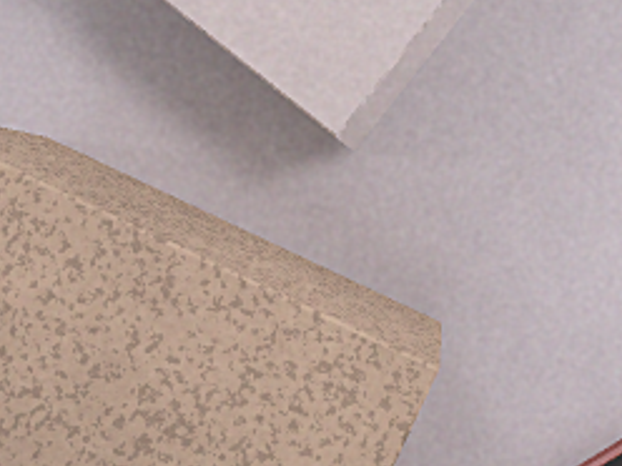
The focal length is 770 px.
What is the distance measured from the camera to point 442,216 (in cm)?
26.6

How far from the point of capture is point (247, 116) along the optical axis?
27.8 cm

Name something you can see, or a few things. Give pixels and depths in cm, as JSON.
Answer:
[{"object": "box", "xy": [63, 392], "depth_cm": 19.8}]

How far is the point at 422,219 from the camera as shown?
267mm

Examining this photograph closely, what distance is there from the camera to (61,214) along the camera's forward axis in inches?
7.76

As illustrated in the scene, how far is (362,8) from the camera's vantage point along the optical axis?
22.6 cm

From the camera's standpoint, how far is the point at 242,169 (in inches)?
10.95

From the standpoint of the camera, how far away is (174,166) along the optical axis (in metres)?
0.28

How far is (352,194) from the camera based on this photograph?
0.891ft
